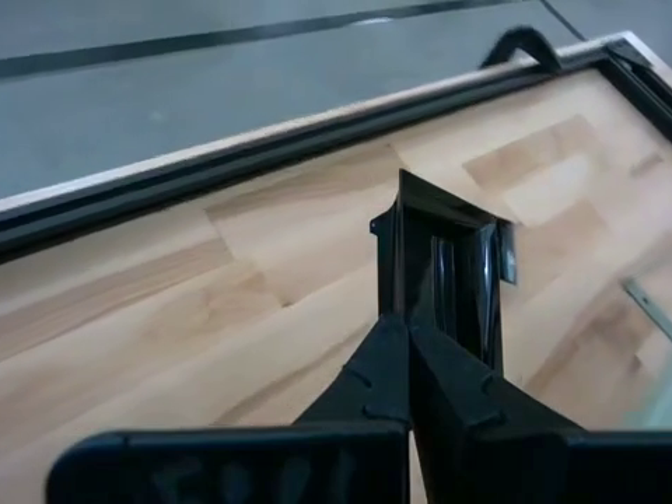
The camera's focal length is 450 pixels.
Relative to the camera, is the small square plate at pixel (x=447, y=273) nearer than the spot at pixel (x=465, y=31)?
yes

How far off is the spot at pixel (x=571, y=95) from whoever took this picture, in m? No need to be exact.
0.52 meters

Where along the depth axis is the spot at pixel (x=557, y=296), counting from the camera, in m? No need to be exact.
0.36 meters

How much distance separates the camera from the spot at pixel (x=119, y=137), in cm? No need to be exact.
134 centimeters

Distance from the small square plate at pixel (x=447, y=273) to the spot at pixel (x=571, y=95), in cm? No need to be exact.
50 centimeters

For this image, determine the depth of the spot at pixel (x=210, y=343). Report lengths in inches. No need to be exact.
11 inches

